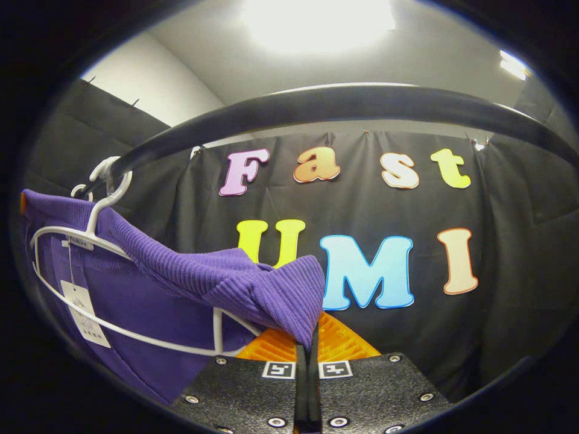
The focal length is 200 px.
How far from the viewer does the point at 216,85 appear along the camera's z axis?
1702 mm

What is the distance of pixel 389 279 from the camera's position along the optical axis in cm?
54.9

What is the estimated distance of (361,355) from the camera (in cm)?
6.7

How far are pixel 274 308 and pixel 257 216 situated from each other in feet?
2.486

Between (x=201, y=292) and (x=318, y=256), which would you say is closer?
(x=201, y=292)

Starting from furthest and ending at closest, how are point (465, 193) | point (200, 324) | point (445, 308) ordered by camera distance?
point (465, 193) → point (445, 308) → point (200, 324)

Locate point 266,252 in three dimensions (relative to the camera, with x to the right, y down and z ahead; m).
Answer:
(-0.093, 0.157, 0.747)

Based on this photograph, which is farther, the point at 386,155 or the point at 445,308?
the point at 386,155

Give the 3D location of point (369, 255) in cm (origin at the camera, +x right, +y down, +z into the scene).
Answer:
(27.3, 15.2, 61.3)

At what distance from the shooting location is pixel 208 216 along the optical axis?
0.950 m

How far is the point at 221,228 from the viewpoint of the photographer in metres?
0.884

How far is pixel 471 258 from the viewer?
46.0cm

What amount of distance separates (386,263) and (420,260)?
12.6 cm

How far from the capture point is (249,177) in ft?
3.158

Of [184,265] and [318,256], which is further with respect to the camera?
[318,256]

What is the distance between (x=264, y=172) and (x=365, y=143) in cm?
54.2

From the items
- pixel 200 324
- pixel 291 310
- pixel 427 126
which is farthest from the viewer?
pixel 427 126

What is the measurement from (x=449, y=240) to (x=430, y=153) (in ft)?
1.675

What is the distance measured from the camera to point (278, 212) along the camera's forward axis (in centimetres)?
81.8

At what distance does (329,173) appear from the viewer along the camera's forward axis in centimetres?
83.5

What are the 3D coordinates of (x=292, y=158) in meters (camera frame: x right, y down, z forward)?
(0.010, -0.341, 0.948)

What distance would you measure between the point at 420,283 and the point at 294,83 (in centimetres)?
227.6

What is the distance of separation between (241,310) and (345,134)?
105.8cm
